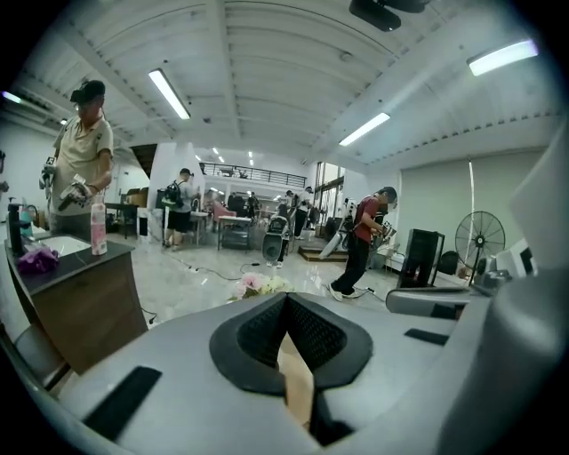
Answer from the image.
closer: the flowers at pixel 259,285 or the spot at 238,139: The flowers at pixel 259,285.
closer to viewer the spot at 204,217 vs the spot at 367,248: The spot at 367,248.
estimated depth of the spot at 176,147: 250 centimeters.
